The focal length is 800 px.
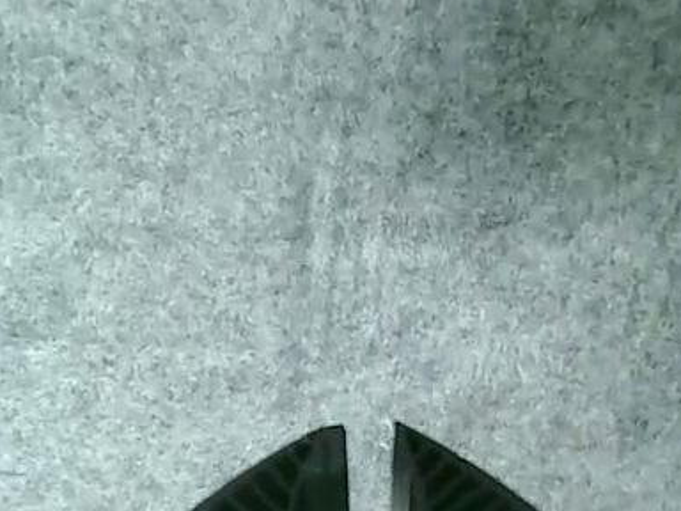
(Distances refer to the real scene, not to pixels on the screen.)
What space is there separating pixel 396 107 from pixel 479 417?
0.078 meters

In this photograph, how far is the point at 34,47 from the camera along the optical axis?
6.74 inches

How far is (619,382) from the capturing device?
18.9 centimetres

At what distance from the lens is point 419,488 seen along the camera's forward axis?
0.115 m

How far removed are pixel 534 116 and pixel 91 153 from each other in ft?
0.312

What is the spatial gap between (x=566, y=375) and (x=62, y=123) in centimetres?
12.7

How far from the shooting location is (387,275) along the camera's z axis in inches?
7.20

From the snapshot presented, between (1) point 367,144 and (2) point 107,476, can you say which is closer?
(1) point 367,144

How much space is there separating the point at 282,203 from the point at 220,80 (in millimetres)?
28

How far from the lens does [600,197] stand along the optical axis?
176mm

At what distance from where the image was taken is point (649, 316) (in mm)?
184

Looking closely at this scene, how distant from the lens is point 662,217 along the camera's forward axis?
177 mm

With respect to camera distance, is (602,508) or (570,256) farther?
(602,508)

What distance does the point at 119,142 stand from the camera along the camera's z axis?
0.177m

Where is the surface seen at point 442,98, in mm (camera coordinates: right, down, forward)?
(22, -33, 171)

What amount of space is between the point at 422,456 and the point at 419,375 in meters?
0.069

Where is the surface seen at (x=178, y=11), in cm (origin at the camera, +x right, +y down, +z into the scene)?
(-3.2, -4.9, 16.8)

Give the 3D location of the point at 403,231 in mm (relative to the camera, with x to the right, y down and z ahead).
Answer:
(14, -5, 180)

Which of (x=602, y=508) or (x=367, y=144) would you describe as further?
(x=602, y=508)

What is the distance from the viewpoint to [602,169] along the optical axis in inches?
6.85

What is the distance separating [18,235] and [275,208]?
57 millimetres
